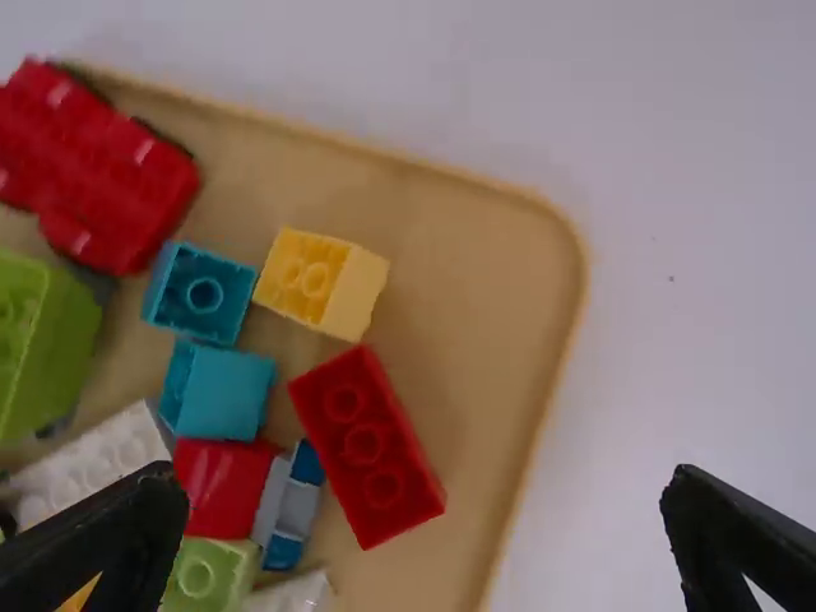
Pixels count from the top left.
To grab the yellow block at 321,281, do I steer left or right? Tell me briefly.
The yellow block at 321,281? left.
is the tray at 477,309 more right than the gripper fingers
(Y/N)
Y
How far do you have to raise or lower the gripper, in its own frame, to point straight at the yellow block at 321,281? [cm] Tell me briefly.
Should be 0.2 centimetres up.
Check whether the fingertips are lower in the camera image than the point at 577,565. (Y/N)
N.
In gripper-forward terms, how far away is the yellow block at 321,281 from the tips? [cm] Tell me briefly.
9.9 centimetres along the approach axis.
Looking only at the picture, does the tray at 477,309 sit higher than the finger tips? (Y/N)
Y.
